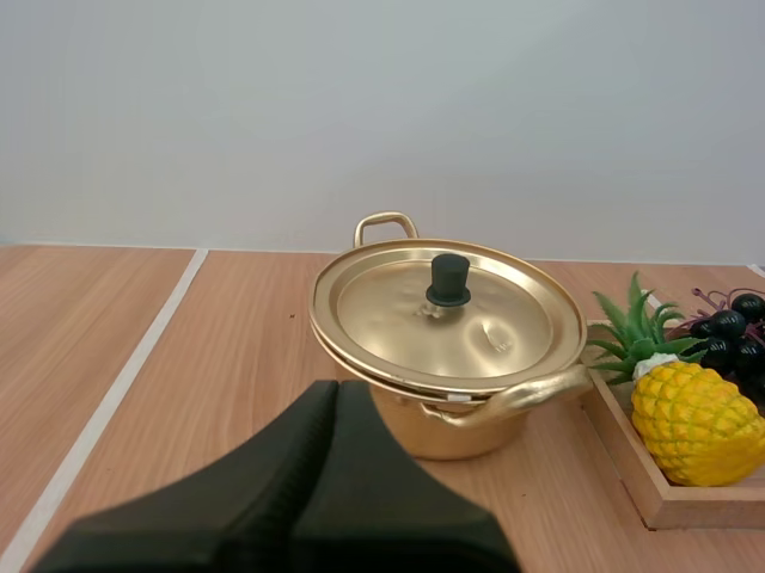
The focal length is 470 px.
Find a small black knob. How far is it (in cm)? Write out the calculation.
Pixel: (451, 281)
Endpoints: (448, 253), (448, 306)
Apparent span = 306 − 253 = 53 px
True span ≈ 3.2 cm
Distance = focal length × true span / apparent span = 470 × 3.2 / 53 = 28.4 cm
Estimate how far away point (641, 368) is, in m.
0.28
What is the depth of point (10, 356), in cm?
32.6
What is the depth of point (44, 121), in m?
0.41
